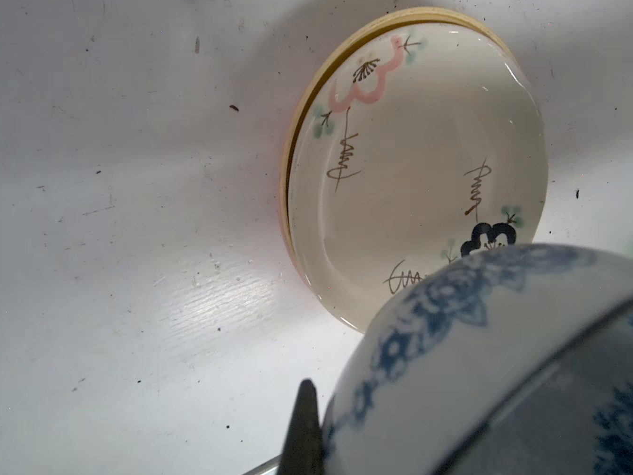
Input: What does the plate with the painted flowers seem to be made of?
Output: Glazed ceramic
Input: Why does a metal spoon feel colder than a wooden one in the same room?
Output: Metal conducts heat away from your hand faster than wood does.
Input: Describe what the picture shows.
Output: A cream plate with painted flowers sits on a speckled white surface, partly hidden by a white piece of crockery with a blue floral pattern close to the camera.
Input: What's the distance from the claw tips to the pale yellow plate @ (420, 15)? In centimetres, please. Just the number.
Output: 19.3
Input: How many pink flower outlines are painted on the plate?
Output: There is one pink flower outline on the plate.
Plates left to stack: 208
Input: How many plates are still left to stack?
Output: 208 plates
